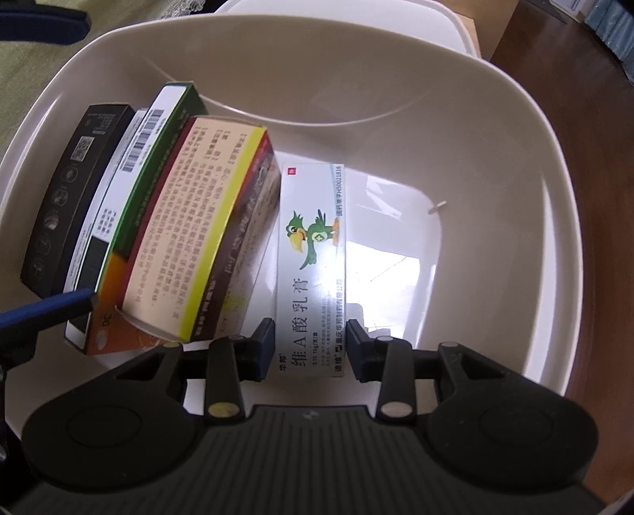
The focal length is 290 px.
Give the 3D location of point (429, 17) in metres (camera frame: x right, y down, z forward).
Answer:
(0.154, -0.306, 0.263)

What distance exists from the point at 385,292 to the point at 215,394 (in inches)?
5.92

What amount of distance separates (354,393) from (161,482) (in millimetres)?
165

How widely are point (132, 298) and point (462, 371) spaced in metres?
0.13

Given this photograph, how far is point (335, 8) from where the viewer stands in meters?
0.27

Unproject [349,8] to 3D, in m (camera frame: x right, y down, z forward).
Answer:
(0.050, -0.306, 0.269)

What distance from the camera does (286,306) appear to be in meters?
0.15

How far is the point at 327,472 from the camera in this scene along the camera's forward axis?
0.04 metres

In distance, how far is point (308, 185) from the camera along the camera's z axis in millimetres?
160

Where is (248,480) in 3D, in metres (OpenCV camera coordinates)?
(-0.010, 0.037, 0.037)

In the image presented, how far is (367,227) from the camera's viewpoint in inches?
7.89

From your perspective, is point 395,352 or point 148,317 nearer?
point 395,352

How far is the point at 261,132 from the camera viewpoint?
0.422ft

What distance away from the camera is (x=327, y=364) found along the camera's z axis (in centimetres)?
14.3

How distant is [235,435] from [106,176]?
5.95 inches

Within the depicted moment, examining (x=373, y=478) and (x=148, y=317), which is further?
(x=148, y=317)

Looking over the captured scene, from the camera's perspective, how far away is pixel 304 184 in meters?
0.16

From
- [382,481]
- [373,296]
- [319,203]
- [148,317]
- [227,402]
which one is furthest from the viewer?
[373,296]

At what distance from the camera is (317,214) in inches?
6.15

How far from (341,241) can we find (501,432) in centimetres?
12.1

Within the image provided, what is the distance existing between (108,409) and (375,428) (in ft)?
0.19

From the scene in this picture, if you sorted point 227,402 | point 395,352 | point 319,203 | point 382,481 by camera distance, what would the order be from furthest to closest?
1. point 319,203
2. point 395,352
3. point 227,402
4. point 382,481

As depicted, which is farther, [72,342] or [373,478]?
[72,342]
